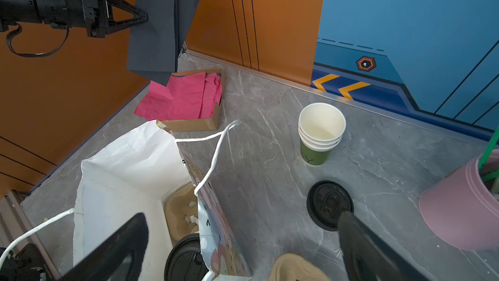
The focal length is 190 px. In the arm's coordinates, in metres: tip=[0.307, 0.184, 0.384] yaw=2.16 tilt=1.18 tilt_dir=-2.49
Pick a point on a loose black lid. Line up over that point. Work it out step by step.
Loose black lid: pixel (329, 205)
Spot straight below the gripper: (272, 271)
Error right in the picture ≈ 0.122 m
Error up in the picture ≈ 0.102 m
Picture right, in the arm's axes = (cos(yaw), sin(yaw)) = (cos(2.16), sin(2.16)) = (-0.556, 0.831)
Picture up, in the arm's axes = (-sin(yaw), cos(yaw)) = (-0.831, -0.556)
Move = error right × picture right + error up × picture up = 0.122 × (-0.556, 0.831) + 0.102 × (-0.831, -0.556) = (-0.153, 0.045) m
New position = tip + move = (0.307, 0.184) + (-0.153, 0.045) = (0.154, 0.229) m
Distance to move = √((-0.153)² + 0.045²) = 0.159 m
Already lined up (within 0.02 m)? 0.159 ≥ 0.02, so no
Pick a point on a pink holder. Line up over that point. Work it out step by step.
Pink holder: pixel (467, 207)
Spot straight below the gripper: (272, 271)
Error right in the picture ≈ 0.308 m
Error up in the picture ≈ 0.071 m
Picture right, in the arm's axes = (cos(yaw), sin(yaw)) = (cos(2.16), sin(2.16)) = (-0.556, 0.831)
Picture up, in the arm's axes = (-sin(yaw), cos(yaw)) = (-0.831, -0.556)
Move = error right × picture right + error up × picture up = 0.308 × (-0.556, 0.831) + 0.071 × (-0.831, -0.556) = (-0.230, 0.216) m
New position = tip + move = (0.307, 0.184) + (-0.230, 0.216) = (0.077, 0.400) m
Distance to move = √((-0.230)² + 0.216²) = 0.316 m
Already lined up (within 0.02 m)? 0.316 ≥ 0.02, so no
